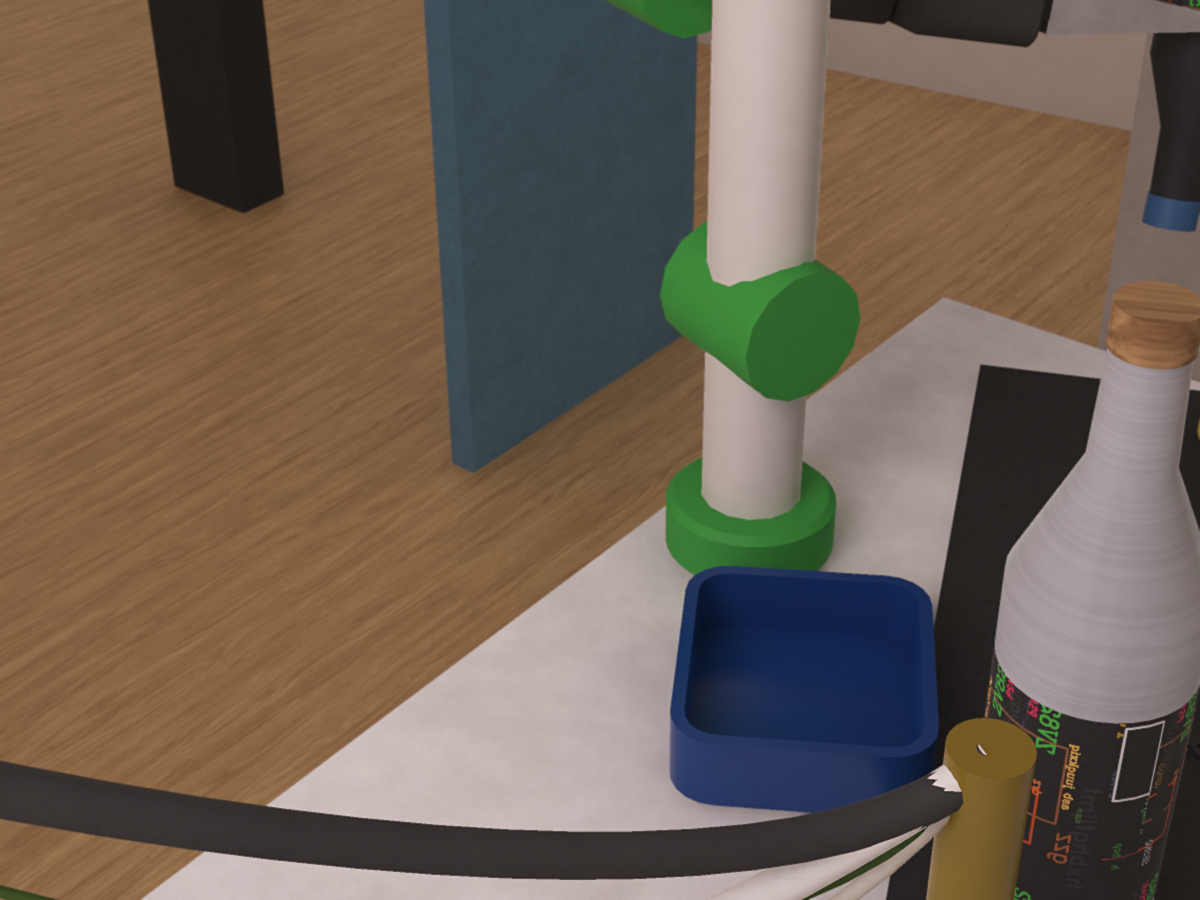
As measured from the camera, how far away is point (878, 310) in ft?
10.33

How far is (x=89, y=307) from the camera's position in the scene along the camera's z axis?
3.18 m

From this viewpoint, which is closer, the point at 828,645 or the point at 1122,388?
the point at 1122,388

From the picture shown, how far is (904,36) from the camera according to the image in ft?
12.87

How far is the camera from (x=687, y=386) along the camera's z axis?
2.95 meters

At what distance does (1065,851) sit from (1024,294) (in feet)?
8.45

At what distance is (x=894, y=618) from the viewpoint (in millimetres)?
940

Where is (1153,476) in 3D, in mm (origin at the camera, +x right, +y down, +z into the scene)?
(190, 9, 642)

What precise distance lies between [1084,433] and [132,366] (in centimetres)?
217.1

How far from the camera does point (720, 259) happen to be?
0.91 meters

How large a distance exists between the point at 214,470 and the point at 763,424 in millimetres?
1920

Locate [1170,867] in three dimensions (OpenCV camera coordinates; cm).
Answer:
(24.9, 18.2, 81.8)

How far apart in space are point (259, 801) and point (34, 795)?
178.7cm

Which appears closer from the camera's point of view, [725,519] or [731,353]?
[731,353]

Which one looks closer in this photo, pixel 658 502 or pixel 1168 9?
pixel 1168 9

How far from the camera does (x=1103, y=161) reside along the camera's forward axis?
3.64 meters

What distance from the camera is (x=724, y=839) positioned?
0.53 meters

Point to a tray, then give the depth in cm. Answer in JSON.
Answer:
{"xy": [801, 688], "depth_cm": 91.5}
